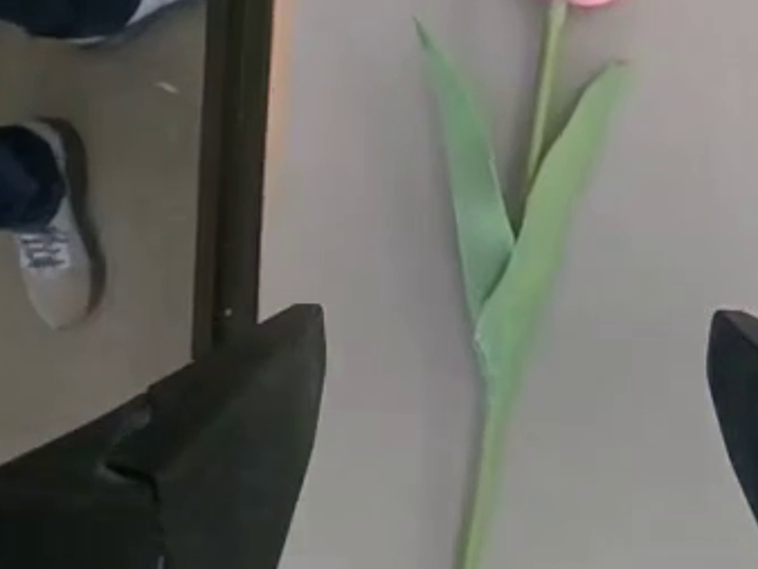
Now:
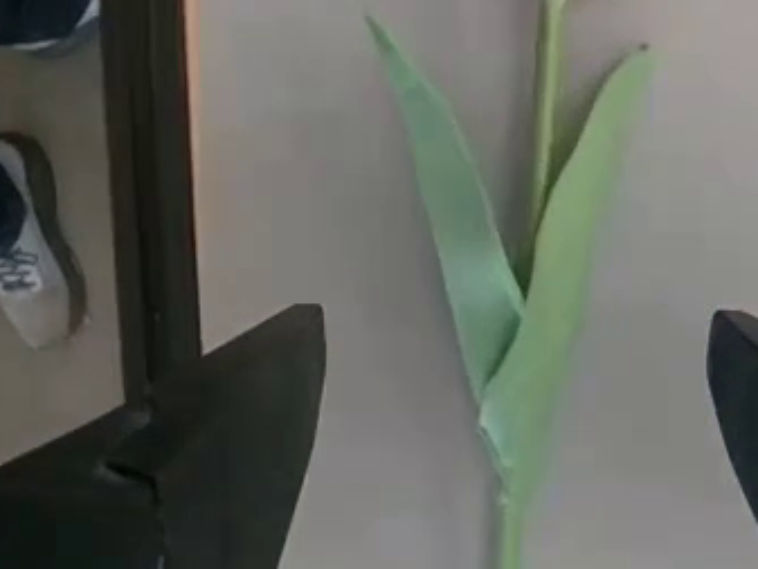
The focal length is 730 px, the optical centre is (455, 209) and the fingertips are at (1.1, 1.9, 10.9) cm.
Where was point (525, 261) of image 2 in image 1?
[519, 214]
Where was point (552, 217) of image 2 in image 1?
[543, 180]
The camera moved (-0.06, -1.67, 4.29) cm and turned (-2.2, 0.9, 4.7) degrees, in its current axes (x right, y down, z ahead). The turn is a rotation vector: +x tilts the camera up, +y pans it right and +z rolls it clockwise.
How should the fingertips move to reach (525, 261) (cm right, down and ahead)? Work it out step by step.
Same point in image 1: (519, 214)
Lens distortion: small
Corrected for the turn = (519, 214) rotated by (2.2, -0.9, -4.7) degrees = (507, 181)
Shift in y = 181 − 261 = -80 px
Pixels from centre = 181 − 209 = -28 px
Depth = (focal length × move down − pixels from centre × move ahead) / shift = (730 × (-1.67) − (-28) × 4.29) / (-80) = (-1219.1 − (-120.12)) / (-80) = -1098.98 / (-80) = 13.7 cm
Right of the camera = (x − centre x) × depth / focal length = (525 − 455) × 13.7 / 730 = 1.3 cm
Down from the camera = (y − centre y) × depth / focal length = (261 − 209) × 13.7 / 730 = 1.0 cm
Offset = (right, down, depth) − fingertips = (1.3, 1.0, 13.7) − (1.1, 1.9, 10.9) = (0.2, -0.9, 2.8) cm
Between the fingers? no
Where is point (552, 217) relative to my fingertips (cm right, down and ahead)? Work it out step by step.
Same point in image 1: (543, 180)
Lens distortion: small
Corrected for the turn = (543, 180) rotated by (2.2, -0.9, -4.7) degrees = (528, 145)
Shift in y = 145 − 217 = -72 px
Pixels from centre = 145 − 209 = -64 px
Depth = (focal length × move down − pixels from centre × move ahead) / shift = (730 × (-1.67) − (-64) × 4.29) / (-72) = (-1219.1 − (-274.56)) / (-72) = -944.54 / (-72) = 13.1 cm
Right of the camera = (x − centre x) × depth / focal length = (552 − 455) × 13.1 / 730 = 1.7 cm
Down from the camera = (y − centre y) × depth / focal length = (217 − 209) × 13.1 / 730 = 0.1 cm
Offset = (right, down, depth) − fingertips = (1.7, 0.1, 13.1) − (1.1, 1.9, 10.9) = (0.6, -1.8, 2.2) cm
Between the fingers? no
